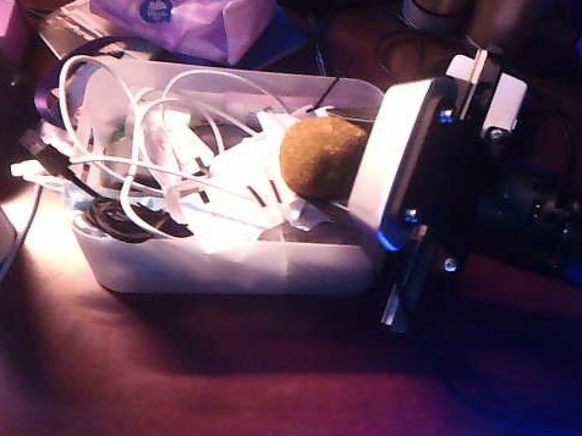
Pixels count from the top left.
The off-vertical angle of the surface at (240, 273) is 3°.
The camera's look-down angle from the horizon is 60°.
